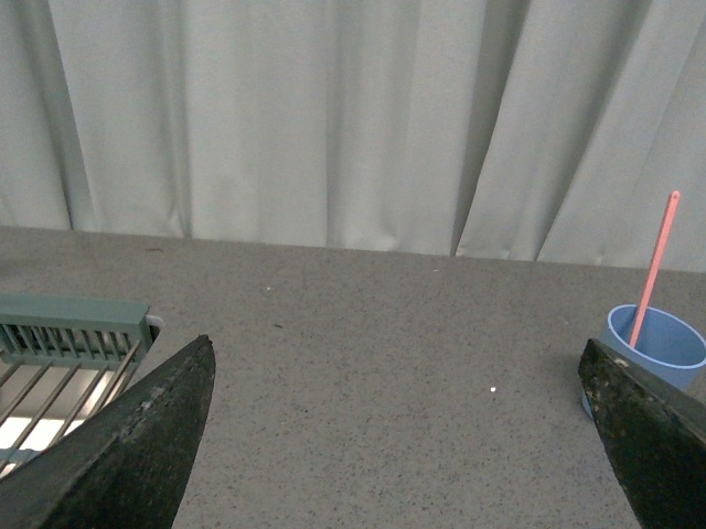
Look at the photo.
<question>The cup at (670, 349) is how far from the camera?
A: 89 cm
B: 192 cm
C: 41 cm</question>
<answer>C</answer>
<question>Should the hand be moved left or right to match up with the cup at (670, 349)?
A: left
B: right</question>
<answer>B</answer>
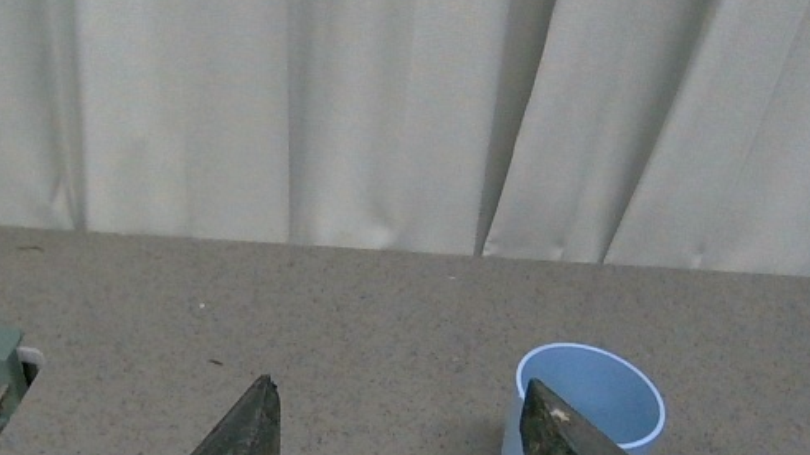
<question>The cup at (594, 379) is how far from the camera?
A: 39 cm
B: 76 cm</question>
<answer>A</answer>
<question>Should the hand be moved left or right to match up with the cup at (594, 379)?
A: right
B: left</question>
<answer>A</answer>
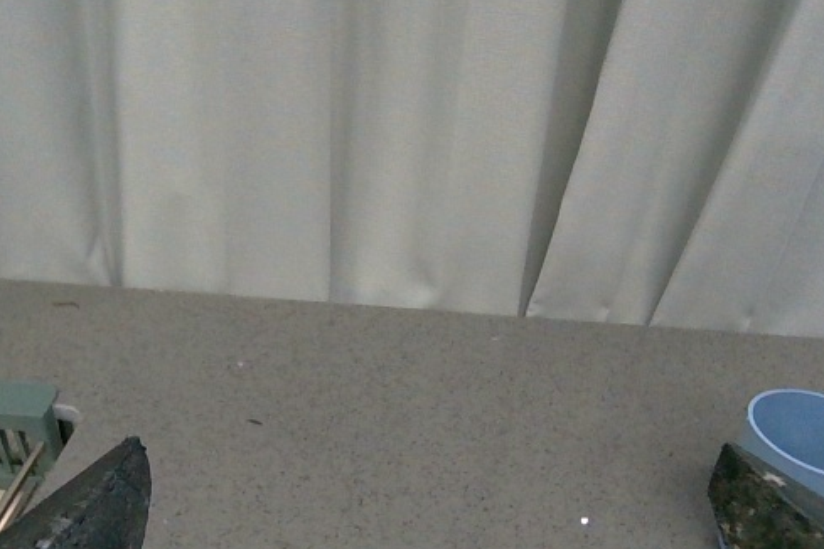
<question>The cup at (811, 435) is how far from the camera?
A: 20 cm
B: 13 cm
C: 29 cm
D: 42 cm</question>
<answer>D</answer>
<question>Should the hand be moved left or right to match up with the cup at (811, 435)?
A: left
B: right</question>
<answer>B</answer>
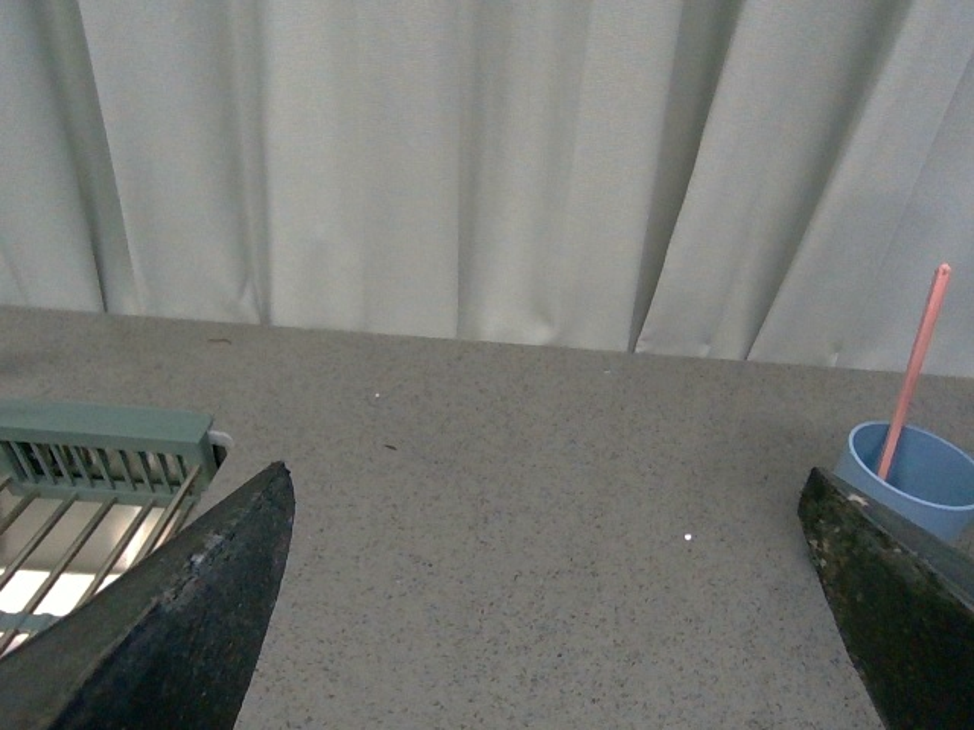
<question>The cup at (929, 487) is how far from the camera?
A: 41 cm
B: 62 cm</question>
<answer>A</answer>
<question>Should the hand be moved left or right to match up with the cup at (929, 487)?
A: right
B: left</question>
<answer>A</answer>
